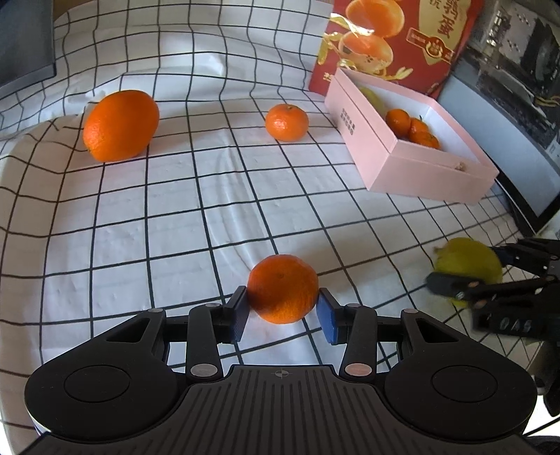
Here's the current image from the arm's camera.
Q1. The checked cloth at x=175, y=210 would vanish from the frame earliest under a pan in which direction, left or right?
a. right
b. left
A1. a.

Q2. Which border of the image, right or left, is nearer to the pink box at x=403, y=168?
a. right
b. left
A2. a.

